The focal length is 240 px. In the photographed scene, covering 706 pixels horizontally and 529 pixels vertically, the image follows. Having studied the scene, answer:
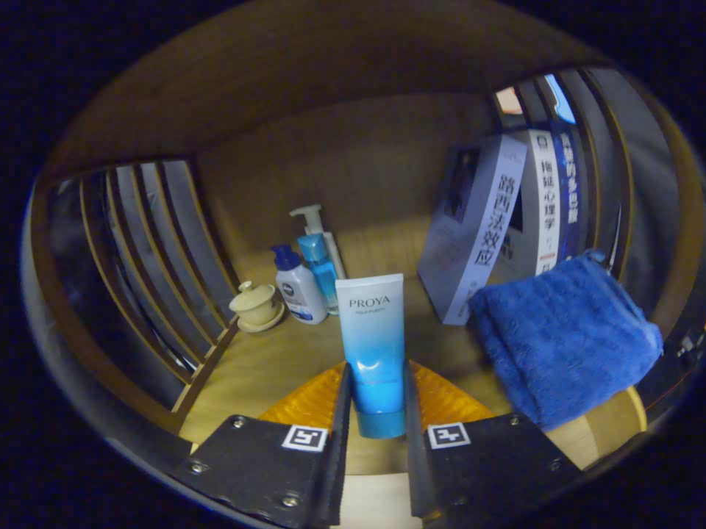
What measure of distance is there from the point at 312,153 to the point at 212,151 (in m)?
0.191

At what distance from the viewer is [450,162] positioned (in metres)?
0.315

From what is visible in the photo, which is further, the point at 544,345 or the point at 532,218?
the point at 532,218

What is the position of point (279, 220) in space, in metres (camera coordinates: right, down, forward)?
(-0.122, -0.084, 0.380)

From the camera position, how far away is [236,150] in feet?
1.078

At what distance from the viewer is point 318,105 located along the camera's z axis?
0.299 m

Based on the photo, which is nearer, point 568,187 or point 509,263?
point 568,187

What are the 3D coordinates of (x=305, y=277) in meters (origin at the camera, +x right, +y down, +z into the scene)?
(-0.064, 0.019, 0.318)

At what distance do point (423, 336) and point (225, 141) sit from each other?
465 millimetres

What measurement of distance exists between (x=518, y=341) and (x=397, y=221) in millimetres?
280

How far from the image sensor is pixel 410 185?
1.161 feet

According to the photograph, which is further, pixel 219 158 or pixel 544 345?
pixel 219 158

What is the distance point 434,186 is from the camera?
13.92 inches

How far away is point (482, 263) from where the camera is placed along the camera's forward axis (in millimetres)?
230

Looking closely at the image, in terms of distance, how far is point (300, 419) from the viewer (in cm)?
7.5

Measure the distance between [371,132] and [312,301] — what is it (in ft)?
0.996

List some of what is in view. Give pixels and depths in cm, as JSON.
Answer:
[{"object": "countertop", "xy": [270, 366], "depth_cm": 27.4}, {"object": "tube", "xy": [374, 344], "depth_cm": 12.8}]

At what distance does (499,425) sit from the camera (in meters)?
0.052
